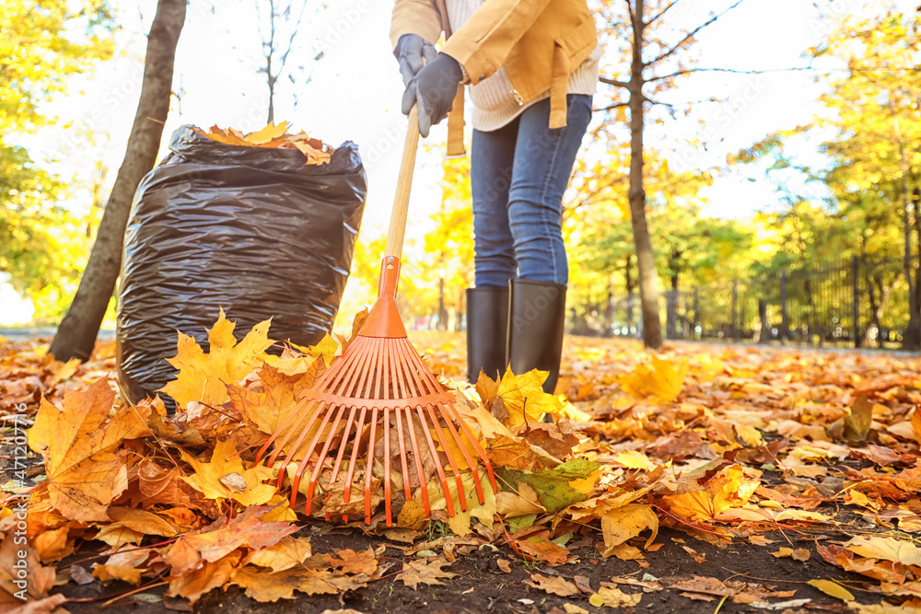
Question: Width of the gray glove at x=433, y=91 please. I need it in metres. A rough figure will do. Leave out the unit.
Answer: 0.1

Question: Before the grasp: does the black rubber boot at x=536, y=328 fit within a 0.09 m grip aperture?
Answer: No.

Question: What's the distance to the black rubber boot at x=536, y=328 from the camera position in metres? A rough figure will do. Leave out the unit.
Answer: 1.8

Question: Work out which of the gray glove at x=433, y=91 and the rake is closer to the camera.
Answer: rake

